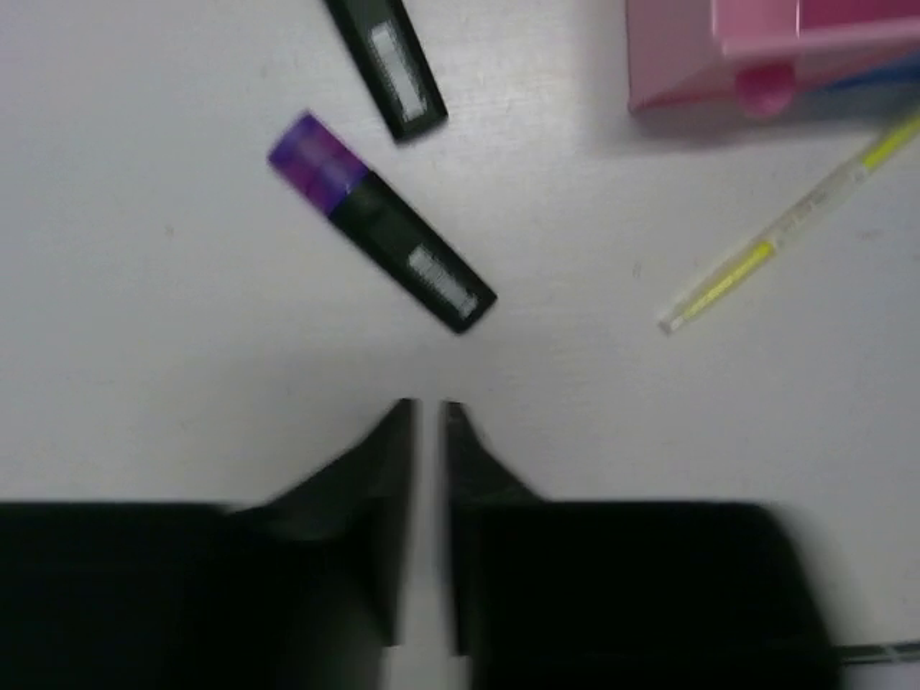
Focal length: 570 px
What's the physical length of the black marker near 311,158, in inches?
4.1 inches.
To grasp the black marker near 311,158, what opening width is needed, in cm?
2.5 centimetres.
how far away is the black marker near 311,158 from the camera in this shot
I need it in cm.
21.4 centimetres.
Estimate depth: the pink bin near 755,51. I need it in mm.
158 millimetres.
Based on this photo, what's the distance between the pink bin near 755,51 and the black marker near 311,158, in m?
0.150 metres.
